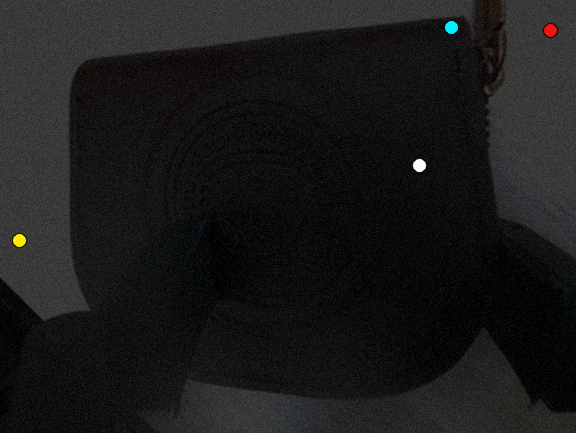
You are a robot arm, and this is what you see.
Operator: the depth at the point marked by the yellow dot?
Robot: 6.2 inches
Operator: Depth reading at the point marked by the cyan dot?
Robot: 3.2 inches
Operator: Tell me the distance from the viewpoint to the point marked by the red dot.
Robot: 3.7 inches
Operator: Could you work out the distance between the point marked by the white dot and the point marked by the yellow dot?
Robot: 5.8 inches
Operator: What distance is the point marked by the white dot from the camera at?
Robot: 3.4 inches
